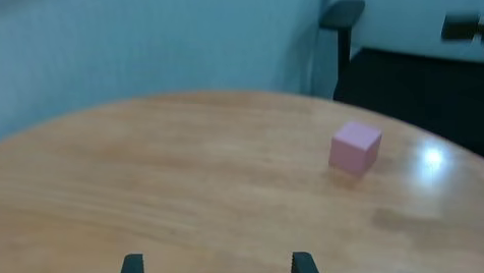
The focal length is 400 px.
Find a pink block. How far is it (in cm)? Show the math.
Pixel: (356, 142)
Opposite edges: (347, 170), (362, 124)
Span in the image = √((362 − 347)² + (170 − 124)²) = 48 px
Physical span ≈ 4.2 cm
Distance from the camera = focal length × physical span / span in the image = 400 × 4.2 / 48 = 35.0 cm
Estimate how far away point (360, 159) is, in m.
0.33
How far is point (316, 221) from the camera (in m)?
0.30
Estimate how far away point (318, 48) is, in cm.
129.6
